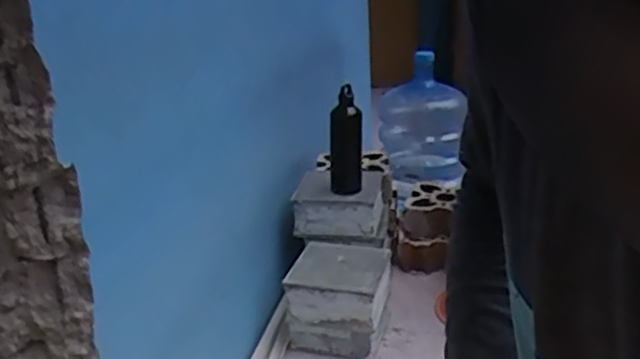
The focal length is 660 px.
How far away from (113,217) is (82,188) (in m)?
0.127

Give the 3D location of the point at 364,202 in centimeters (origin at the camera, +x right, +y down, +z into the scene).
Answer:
(10.4, 5.4, 153.3)

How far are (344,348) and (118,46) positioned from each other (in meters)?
0.800

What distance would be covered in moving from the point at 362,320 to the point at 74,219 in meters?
0.715

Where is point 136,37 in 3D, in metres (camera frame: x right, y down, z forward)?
(-0.308, -0.239, 1.101)

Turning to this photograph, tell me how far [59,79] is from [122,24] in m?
0.317

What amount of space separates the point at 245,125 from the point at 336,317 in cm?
57.0

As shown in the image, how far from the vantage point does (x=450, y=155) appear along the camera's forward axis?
205.0 cm

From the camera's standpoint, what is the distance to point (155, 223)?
109.6 cm

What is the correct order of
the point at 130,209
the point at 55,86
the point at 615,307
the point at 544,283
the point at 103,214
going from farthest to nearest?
the point at 130,209, the point at 103,214, the point at 55,86, the point at 544,283, the point at 615,307

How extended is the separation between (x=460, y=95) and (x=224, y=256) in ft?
3.218

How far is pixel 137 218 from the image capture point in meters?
1.007

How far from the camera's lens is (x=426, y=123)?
207.2cm

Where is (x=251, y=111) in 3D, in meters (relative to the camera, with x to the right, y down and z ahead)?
(-0.177, -0.177, 1.699)

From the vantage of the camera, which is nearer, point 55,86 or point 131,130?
point 55,86

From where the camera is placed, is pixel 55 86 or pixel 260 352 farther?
pixel 260 352

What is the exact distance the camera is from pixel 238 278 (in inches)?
57.05

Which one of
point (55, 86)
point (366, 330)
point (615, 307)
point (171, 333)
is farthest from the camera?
point (366, 330)

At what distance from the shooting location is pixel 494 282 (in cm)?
46.3

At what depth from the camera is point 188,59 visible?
1351mm

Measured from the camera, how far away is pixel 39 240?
2.562ft

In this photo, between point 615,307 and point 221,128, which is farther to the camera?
point 221,128

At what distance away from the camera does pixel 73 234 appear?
774 mm
